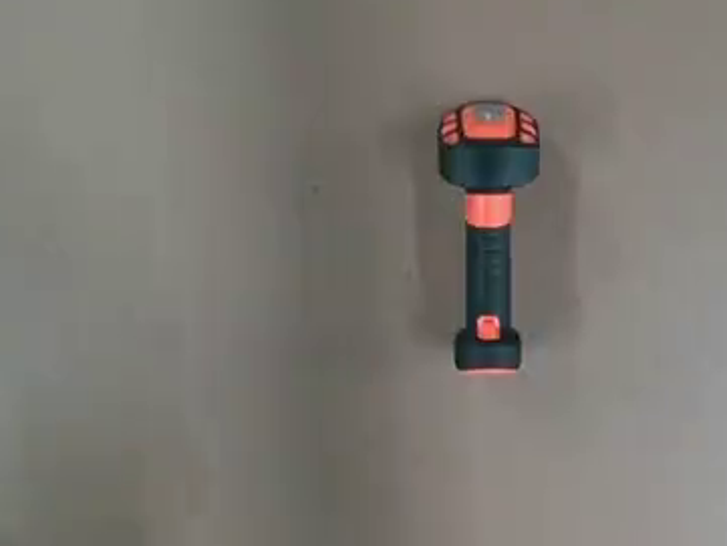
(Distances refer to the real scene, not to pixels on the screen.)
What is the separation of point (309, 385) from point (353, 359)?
0.135 feet

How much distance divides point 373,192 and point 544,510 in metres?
0.285

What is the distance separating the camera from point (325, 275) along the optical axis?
614 millimetres

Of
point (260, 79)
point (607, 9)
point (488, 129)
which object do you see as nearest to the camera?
point (488, 129)

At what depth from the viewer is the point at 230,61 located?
61.5 centimetres

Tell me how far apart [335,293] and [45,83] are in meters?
0.264

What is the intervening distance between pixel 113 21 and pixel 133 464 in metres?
0.338

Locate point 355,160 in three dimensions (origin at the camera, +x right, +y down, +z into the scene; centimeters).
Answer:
(-0.4, -8.4, 60.5)

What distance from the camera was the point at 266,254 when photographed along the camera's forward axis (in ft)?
2.034

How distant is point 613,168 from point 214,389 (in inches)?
13.92

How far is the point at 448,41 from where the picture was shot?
590 millimetres

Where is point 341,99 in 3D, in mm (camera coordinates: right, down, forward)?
(-14, -127, 604)

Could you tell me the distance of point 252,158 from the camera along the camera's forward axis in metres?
0.617

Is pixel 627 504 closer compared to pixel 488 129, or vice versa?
pixel 488 129

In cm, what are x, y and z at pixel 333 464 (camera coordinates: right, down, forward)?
(-2.4, 15.3, 62.2)

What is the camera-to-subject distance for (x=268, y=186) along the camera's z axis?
2.023ft

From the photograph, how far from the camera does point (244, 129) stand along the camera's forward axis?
2.022 feet

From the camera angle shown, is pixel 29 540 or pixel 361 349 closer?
pixel 361 349

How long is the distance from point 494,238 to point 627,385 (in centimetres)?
17.0

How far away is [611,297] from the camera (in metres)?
0.583

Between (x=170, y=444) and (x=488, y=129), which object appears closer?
(x=488, y=129)

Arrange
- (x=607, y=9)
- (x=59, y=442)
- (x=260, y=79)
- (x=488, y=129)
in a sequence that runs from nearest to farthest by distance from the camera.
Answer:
(x=488, y=129) < (x=607, y=9) < (x=260, y=79) < (x=59, y=442)

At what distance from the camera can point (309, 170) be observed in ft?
2.006
